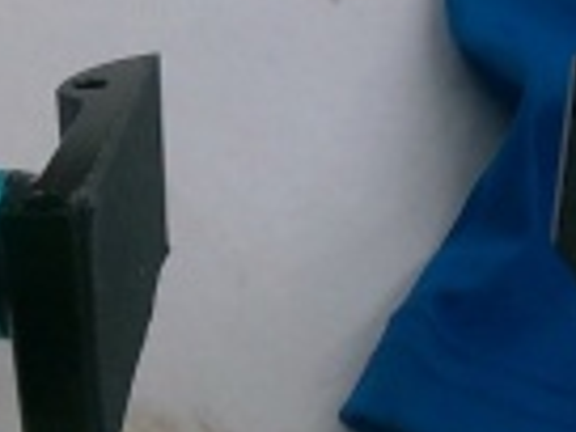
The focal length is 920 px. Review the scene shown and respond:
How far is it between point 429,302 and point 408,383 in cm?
1.5

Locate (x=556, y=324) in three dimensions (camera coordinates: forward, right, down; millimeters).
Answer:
(165, 48, 19)

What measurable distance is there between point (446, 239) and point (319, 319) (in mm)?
30

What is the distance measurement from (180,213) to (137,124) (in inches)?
2.63

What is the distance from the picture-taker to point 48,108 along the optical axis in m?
0.171

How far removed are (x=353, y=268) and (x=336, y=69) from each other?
4.7 centimetres

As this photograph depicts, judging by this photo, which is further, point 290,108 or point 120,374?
point 290,108

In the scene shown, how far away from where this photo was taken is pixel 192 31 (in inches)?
7.43

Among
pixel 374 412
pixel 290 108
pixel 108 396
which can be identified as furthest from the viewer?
pixel 290 108

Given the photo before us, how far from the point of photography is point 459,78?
197 millimetres

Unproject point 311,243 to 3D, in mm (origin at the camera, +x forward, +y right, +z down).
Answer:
(167, 4, 5)

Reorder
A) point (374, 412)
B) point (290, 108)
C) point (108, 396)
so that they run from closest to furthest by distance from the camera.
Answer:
point (108, 396)
point (374, 412)
point (290, 108)

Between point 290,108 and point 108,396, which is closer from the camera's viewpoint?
point 108,396

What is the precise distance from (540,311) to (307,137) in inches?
2.12

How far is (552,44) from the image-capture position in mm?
200

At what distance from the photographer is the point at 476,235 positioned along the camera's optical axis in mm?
169

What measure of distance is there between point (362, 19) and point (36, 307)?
0.137 meters

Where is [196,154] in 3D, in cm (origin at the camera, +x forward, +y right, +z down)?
(17.2, -1.7, -1.2)

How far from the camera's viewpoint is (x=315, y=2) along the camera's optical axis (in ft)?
0.660

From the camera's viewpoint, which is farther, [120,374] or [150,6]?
[150,6]

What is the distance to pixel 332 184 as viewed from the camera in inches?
6.87

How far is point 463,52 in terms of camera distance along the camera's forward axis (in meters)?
0.197

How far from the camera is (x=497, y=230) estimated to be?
168 mm
